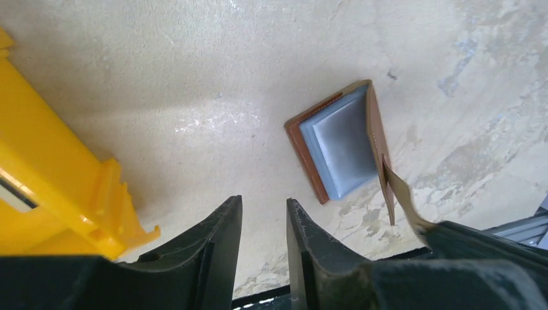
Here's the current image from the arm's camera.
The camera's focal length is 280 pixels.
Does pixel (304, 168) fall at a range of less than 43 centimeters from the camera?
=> Yes
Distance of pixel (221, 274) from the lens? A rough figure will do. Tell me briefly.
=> That's 10 centimeters.
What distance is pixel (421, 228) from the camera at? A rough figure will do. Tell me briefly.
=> I'd say 16 centimeters.
